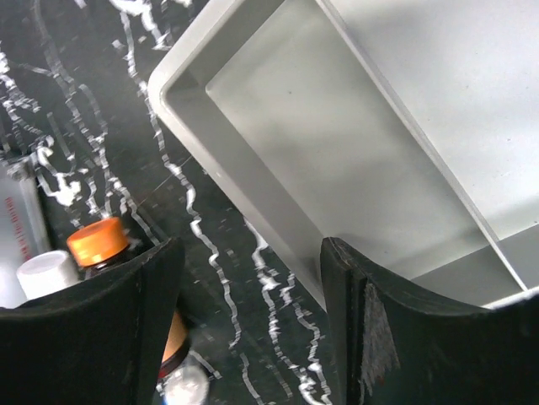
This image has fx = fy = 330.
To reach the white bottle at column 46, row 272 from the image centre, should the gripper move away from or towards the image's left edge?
Towards
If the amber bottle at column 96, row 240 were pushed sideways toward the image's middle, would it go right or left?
Right
